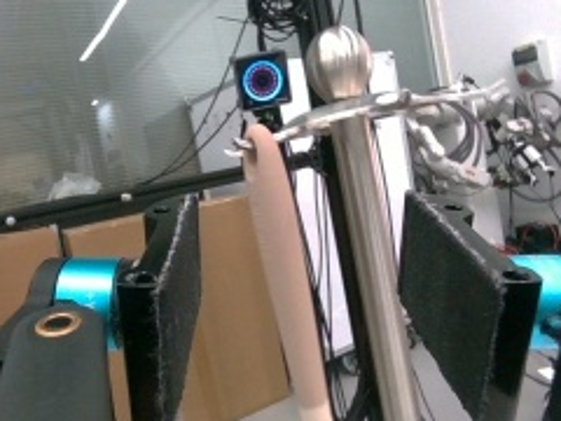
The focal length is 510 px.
1. Can you tell me whether the point at <550, 73> or the point at <262, 10> is closer to the camera?
The point at <262, 10>.
2. Farther one, the point at <513, 195> or the pole near <368, 286>?
The point at <513, 195>.
3. Find the distance between the point at <534, 26> and the camera. In m, please.
3.13 m.
4. How distant is the pole near <368, 286> from the point at <534, 26> (m)?
3.43 m.
5. Estimate, in the real 3D scene, the distance from the point at <262, 10> to the point at <164, 146>. In m, please.
1.74 m.
6. The point at <68, 155> is less than 1.9 m from camera, true?
No.
